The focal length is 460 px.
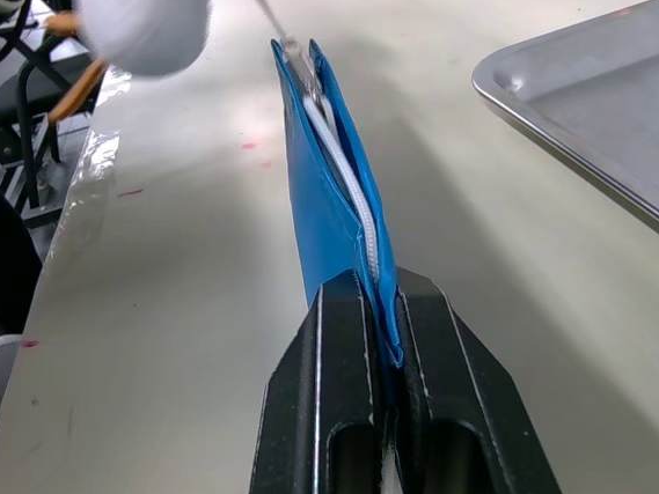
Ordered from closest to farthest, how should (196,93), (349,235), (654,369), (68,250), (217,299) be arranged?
(349,235), (654,369), (217,299), (68,250), (196,93)

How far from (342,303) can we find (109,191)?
0.850 feet

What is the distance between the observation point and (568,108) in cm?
25.5

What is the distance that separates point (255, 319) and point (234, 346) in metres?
0.014

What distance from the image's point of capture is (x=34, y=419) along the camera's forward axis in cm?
17.0

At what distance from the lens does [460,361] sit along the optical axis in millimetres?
65

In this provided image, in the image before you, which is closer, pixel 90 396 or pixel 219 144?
pixel 90 396

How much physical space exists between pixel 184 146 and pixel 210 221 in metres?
0.097

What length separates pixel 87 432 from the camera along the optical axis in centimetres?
16.2

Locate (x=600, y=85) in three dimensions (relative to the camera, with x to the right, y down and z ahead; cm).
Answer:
(16.2, -9.7, 27.0)

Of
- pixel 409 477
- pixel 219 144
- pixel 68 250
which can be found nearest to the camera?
pixel 409 477

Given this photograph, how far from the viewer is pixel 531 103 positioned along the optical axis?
264mm

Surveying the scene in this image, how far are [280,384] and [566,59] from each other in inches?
11.79

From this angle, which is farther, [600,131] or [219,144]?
[219,144]

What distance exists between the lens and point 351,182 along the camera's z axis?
0.344 ft

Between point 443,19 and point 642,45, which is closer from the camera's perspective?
point 642,45

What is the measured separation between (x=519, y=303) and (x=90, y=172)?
0.284 meters

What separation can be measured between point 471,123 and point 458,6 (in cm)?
22.2

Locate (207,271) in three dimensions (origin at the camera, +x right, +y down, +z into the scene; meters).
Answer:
(-0.057, 0.011, 0.212)

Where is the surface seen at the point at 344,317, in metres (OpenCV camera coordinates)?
(0.002, 0.011, 0.071)

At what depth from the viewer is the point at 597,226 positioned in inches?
7.42

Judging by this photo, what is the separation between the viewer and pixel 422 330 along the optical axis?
0.069 m

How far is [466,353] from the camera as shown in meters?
0.067
